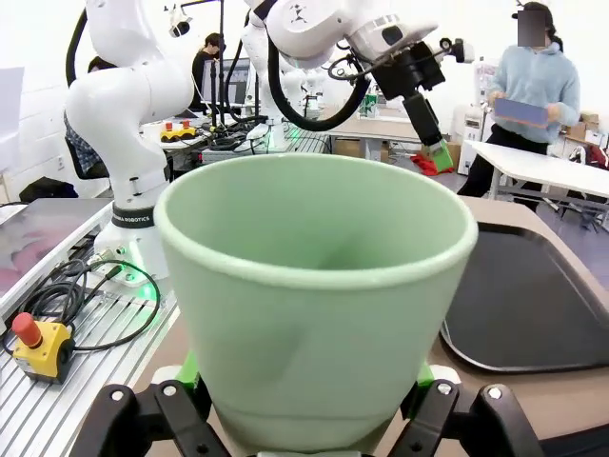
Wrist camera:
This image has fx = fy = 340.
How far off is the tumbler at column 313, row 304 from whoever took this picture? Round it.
About 6 cm.
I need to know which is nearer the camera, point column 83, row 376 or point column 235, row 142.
The nearer one is point column 83, row 376.
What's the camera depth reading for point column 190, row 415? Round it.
Depth: 8 cm.
